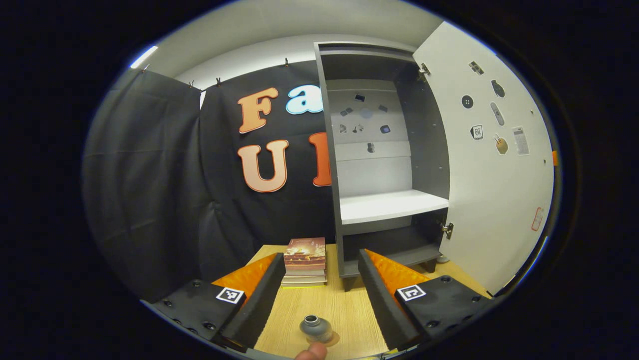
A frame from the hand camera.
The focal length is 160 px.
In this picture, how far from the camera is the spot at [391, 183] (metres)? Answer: 0.667 m
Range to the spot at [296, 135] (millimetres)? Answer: 878 mm
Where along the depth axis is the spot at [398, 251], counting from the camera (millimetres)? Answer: 469 mm
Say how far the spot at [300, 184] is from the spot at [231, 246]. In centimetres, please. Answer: 72.8 cm
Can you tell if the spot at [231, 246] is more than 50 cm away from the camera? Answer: Yep
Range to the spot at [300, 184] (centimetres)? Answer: 89.1 cm
